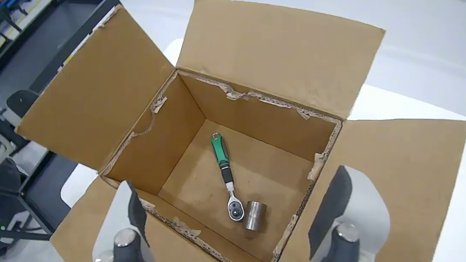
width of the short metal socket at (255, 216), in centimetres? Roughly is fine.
Roughly 4 centimetres.
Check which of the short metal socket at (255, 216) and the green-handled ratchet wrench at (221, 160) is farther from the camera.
The green-handled ratchet wrench is deeper.
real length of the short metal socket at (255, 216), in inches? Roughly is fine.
2 inches, roughly.
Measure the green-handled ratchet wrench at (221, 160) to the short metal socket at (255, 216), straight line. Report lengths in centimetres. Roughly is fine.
It's about 13 centimetres.
